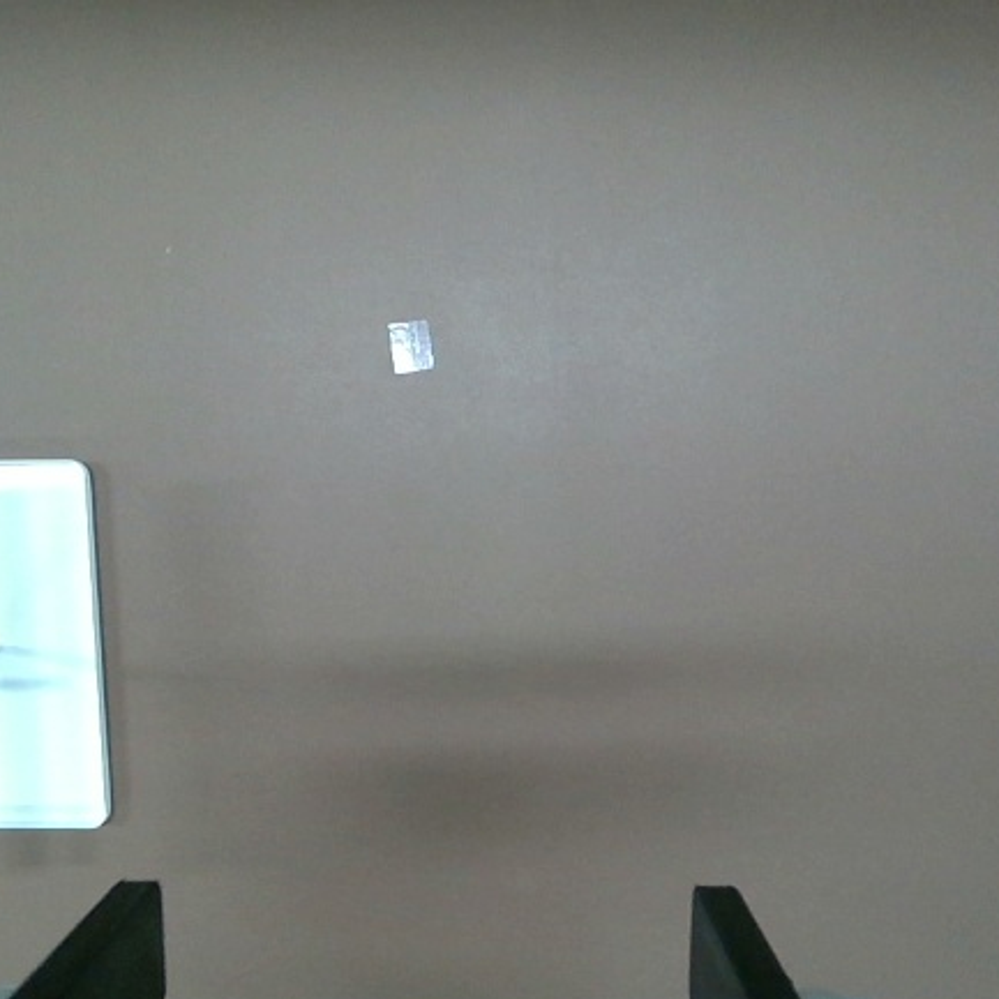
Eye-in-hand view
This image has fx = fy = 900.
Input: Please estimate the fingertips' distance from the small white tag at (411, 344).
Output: roughly 0.437m
